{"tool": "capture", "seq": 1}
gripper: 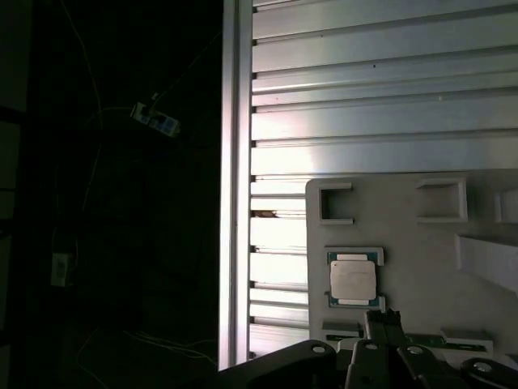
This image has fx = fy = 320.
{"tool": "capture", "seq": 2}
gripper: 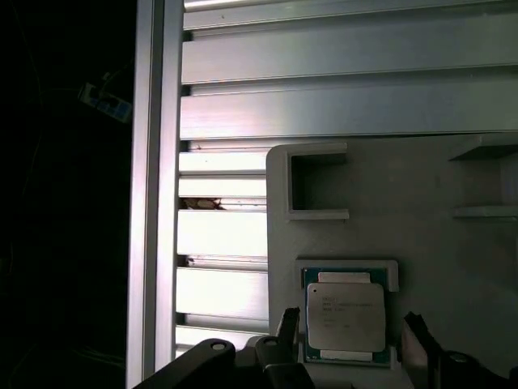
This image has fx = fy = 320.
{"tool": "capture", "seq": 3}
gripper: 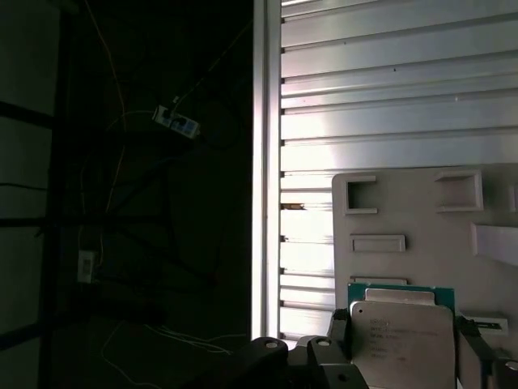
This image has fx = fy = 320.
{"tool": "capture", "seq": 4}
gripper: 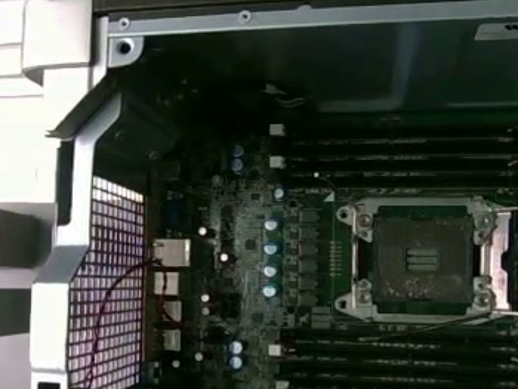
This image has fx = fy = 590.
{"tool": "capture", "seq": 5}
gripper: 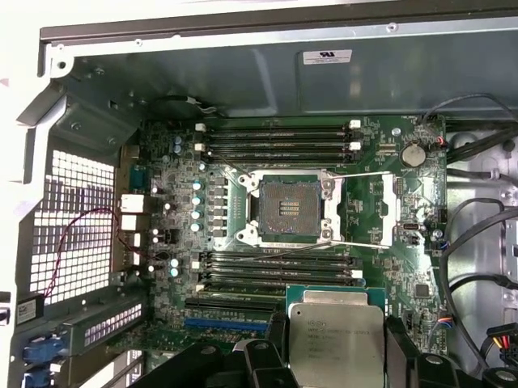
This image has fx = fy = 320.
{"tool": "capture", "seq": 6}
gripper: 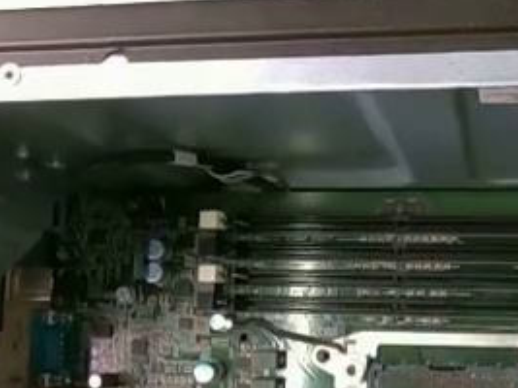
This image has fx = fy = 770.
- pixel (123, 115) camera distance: 208 millimeters
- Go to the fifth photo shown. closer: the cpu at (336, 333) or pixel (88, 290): the cpu at (336, 333)
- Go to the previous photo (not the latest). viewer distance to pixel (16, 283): 179 millimeters
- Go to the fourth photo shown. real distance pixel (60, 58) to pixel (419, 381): 246 millimeters
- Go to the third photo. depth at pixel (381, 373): 142 millimeters
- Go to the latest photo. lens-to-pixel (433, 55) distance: 136 millimeters
